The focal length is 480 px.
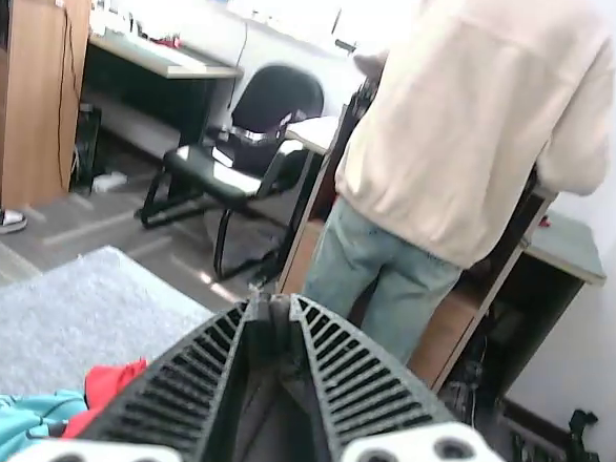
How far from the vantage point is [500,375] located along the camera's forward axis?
189.8cm

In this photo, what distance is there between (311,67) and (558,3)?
59.49 inches

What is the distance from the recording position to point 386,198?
3.180ft

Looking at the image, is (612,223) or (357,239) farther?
(612,223)

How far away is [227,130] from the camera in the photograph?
7.392 feet

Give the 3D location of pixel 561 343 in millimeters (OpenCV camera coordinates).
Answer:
(910, 405, 1746)

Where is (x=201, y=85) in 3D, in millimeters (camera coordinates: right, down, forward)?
(-524, -715, 2326)

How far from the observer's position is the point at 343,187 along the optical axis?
103.4 cm

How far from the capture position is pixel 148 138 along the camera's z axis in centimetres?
253.0

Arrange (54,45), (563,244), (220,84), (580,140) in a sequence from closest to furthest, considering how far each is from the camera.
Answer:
(580,140) < (563,244) < (54,45) < (220,84)

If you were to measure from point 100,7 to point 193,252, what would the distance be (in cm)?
126.9

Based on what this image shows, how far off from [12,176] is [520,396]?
216.1 centimetres

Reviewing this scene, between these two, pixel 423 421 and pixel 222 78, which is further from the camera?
pixel 222 78

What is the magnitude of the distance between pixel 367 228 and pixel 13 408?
712 millimetres

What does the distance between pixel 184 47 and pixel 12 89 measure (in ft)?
2.998

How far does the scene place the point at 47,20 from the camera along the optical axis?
5.679ft

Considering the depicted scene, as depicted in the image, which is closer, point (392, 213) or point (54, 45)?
point (392, 213)

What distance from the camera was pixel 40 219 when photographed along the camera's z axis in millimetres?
2014

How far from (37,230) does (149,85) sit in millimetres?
922

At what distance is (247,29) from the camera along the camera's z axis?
230.3cm

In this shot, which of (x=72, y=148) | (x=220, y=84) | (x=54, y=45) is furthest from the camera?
(x=220, y=84)

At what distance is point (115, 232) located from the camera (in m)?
2.122

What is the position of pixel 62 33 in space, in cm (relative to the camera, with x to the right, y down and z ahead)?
(-94.5, -76.3, 181.4)
